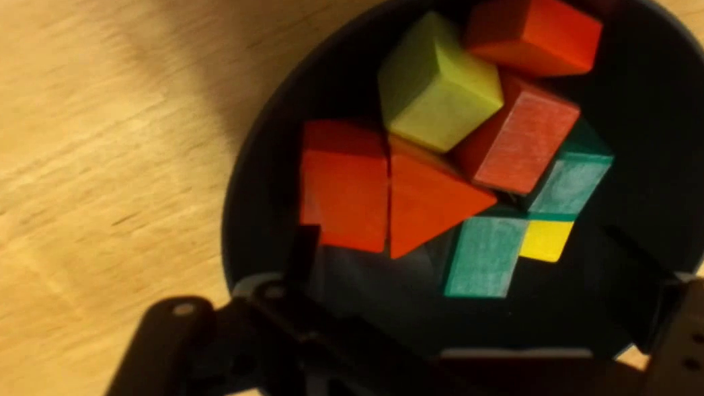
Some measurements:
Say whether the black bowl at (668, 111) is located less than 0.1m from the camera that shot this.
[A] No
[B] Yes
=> [A] No
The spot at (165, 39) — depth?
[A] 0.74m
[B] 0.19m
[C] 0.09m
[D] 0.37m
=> [B] 0.19m
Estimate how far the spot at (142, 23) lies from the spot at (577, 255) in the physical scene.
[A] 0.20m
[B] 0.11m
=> [A] 0.20m
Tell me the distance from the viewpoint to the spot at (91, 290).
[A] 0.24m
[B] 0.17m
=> [A] 0.24m
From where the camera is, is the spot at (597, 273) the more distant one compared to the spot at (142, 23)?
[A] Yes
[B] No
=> [B] No
